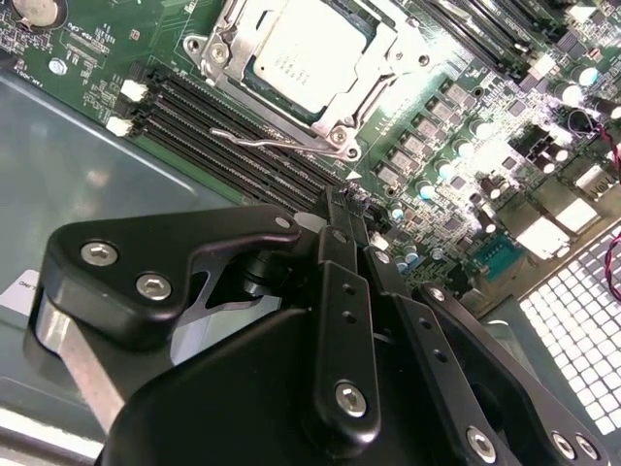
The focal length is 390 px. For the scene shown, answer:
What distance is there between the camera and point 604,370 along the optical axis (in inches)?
6.12

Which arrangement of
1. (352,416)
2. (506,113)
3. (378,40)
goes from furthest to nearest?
1. (506,113)
2. (378,40)
3. (352,416)

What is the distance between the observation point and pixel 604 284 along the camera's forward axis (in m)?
0.173

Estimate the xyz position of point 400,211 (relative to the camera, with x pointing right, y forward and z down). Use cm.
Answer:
(5.1, 21.4, -1.1)

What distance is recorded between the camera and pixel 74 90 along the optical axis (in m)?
0.194

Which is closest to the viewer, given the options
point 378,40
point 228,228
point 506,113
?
point 228,228

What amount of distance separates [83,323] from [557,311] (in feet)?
0.664

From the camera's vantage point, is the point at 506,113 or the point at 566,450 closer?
the point at 566,450

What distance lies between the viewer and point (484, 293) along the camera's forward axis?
22.5cm

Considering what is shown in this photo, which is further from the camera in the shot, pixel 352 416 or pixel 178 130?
pixel 178 130

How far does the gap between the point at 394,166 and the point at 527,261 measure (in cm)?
9.4

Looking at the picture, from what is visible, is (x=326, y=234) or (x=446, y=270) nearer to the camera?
(x=326, y=234)

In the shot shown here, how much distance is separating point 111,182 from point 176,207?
3.8cm

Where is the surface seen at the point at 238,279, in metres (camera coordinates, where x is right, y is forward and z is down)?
(-0.020, 0.111, 0.014)

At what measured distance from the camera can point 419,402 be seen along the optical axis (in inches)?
2.99

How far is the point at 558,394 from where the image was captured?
0.166 m

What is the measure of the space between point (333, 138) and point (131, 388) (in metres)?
0.158

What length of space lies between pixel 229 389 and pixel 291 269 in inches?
2.08

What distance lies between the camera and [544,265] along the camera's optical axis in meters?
0.204

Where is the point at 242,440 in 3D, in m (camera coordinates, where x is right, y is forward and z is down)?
(-0.010, 0.058, 0.032)

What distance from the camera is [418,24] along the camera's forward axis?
0.561 ft

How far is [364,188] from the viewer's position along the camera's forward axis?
217mm
